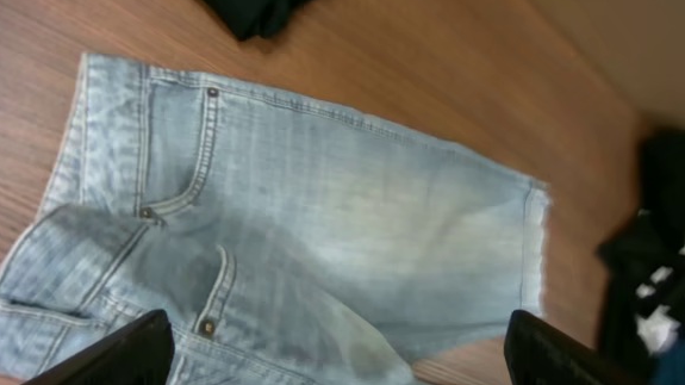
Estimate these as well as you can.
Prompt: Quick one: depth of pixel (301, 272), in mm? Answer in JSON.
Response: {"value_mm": 351}

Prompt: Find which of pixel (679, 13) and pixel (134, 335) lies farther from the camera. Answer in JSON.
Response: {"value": "pixel (679, 13)"}

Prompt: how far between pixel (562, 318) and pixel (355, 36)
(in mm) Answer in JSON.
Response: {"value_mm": 450}

